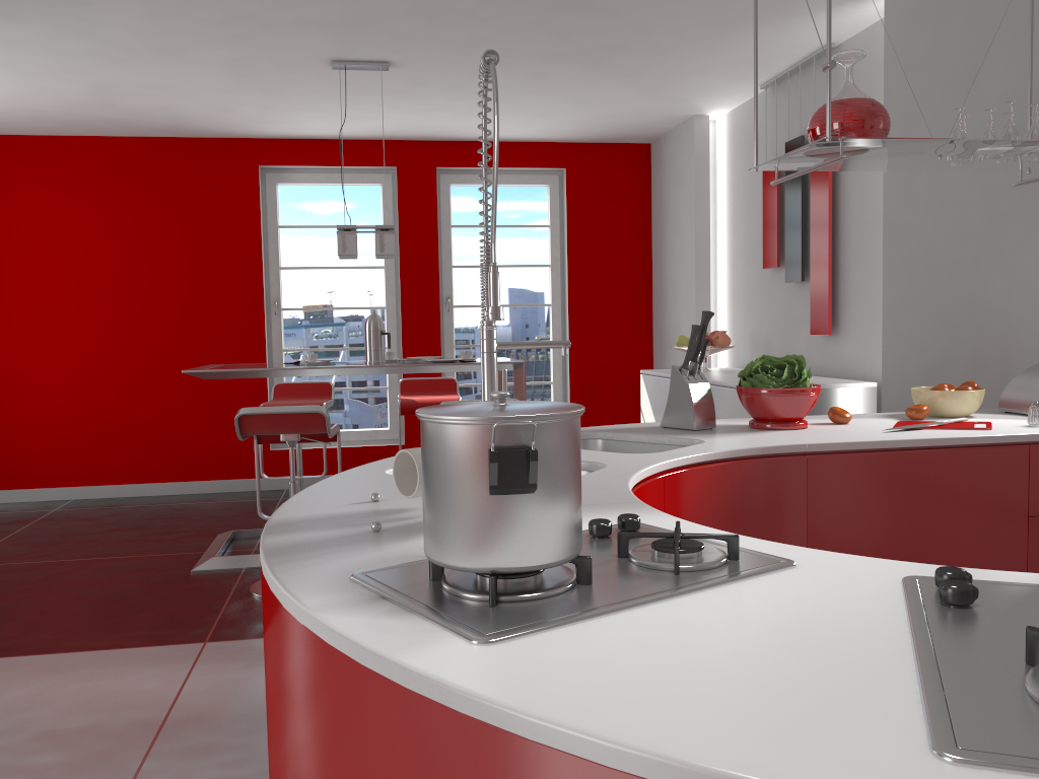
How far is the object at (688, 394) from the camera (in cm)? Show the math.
Edges: (676, 365), (676, 428)
Actual span ≈ 17.8 cm
Span in pixels = 428 - 365 = 63 px
Focal length ≈ 900 px
Distance from the camera = focal length · actual span / span in pixels = 900 · 17.8 / 63 = 254.3 cm
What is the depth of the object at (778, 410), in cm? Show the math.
Edges: (737, 393), (820, 391)
Actual span ≈ 23.4 cm
Span in pixels = √((820 - 737)² + (393 - 391)²) = 83 px
Distance from the camera = focal length · actual span / span in pixels = 900 · 23.4 / 83 = 253.7 cm
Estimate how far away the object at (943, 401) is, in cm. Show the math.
Edges: (911, 394), (984, 397)
Actual span ≈ 21.9 cm
Span in pixels = √((984 - 911)² + (397 - 394)²) = 73 px
Distance from the camera = focal length · actual span / span in pixels = 900 · 21.9 / 73 = 270.0 cm
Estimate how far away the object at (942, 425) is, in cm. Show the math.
Edges: (894, 425), (992, 424)
Actual span ≈ 27.0 cm
Span in pixels = √((992 - 894)² + (425 - 424)²) = 98 px
Distance from the camera = focal length · actual span / span in pixels = 900 · 27.0 / 98 = 248.0 cm
